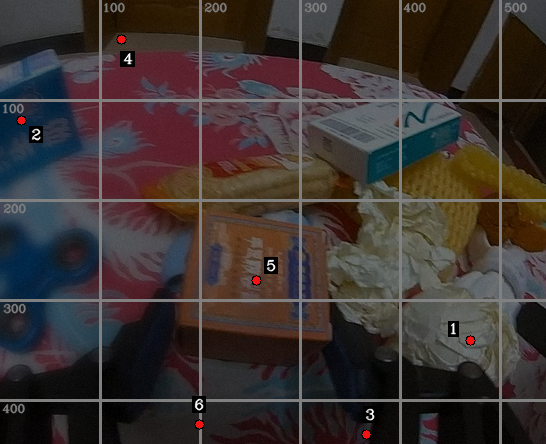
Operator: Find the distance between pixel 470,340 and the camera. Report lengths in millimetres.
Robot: Maybe 91 millimetres.
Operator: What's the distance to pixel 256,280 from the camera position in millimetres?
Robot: 100 millimetres, roughly.
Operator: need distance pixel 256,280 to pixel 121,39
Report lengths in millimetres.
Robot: My estimate is 1876 millimetres.
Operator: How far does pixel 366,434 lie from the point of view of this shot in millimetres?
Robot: Around 111 millimetres.
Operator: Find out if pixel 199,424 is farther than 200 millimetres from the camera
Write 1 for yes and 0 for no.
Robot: 0
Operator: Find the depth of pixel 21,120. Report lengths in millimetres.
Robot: I'd estimate 121 millimetres.
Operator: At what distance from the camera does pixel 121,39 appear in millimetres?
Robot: Roughly 1374 millimetres from the viewpoint.
